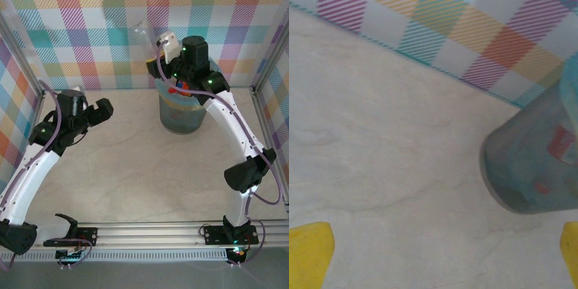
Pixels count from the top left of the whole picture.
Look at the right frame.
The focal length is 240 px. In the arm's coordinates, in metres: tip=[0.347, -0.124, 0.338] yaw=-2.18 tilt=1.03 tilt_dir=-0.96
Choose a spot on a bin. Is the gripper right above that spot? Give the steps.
Bin: at (536, 163)
Going straight down, the gripper lands at: (339, 259)
Error right in the image ≈ 0.260 m
Error up in the image ≈ 0.143 m
Image right, in the arm's axes = (cos(yaw), sin(yaw)) = (cos(-2.18), sin(-2.18)) = (-0.572, -0.820)
Image up, in the arm's axes = (-sin(yaw), cos(yaw)) = (0.820, -0.572)
Move = error right * image right + error up * image up = 0.260 * (-0.572, -0.820) + 0.143 * (0.820, -0.572) = (-0.031, -0.295) m
Target = tip + move = (0.347, -0.124) + (-0.031, -0.295) = (0.316, -0.419) m
Distance to move = sqrt((-0.031)^2 + (-0.295)^2) = 0.297 m
Lined up (within 0.02 m)? 0.297 >= 0.02, so no
